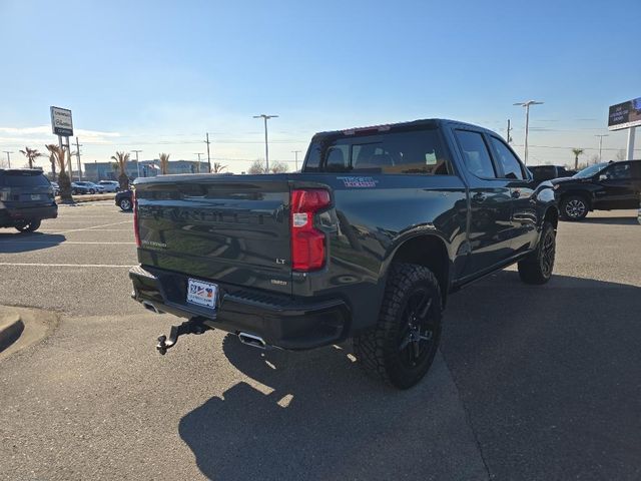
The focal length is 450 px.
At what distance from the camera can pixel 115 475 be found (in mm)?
2348

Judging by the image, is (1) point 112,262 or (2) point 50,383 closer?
(2) point 50,383

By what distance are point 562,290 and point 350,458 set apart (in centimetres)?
443

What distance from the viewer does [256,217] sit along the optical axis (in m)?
2.61

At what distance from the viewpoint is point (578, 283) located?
6.08 meters

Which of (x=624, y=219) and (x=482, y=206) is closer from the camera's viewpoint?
(x=482, y=206)

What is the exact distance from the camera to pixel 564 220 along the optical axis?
13.7 m

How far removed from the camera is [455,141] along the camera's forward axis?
402cm

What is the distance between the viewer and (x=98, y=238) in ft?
35.4

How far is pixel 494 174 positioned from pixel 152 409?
12.3ft

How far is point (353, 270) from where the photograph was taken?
2.66 meters

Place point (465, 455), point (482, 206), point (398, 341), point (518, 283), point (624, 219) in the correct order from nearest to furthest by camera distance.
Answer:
point (465, 455) → point (398, 341) → point (482, 206) → point (518, 283) → point (624, 219)

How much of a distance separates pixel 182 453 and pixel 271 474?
55cm

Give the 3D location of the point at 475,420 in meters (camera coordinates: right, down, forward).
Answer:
(0.97, 1.12, 2.80)

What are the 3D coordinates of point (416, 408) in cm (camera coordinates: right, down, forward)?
(63, 111, 297)

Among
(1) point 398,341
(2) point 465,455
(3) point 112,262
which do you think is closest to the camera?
(2) point 465,455

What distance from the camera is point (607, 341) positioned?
399cm

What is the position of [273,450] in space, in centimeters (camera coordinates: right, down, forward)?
(-26, 119, 254)

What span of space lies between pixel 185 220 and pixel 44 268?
18.5ft

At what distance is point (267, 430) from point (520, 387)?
1.81 m

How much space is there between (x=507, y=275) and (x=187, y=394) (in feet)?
17.0

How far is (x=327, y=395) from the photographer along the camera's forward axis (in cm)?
315

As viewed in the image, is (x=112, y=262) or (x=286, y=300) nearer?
(x=286, y=300)
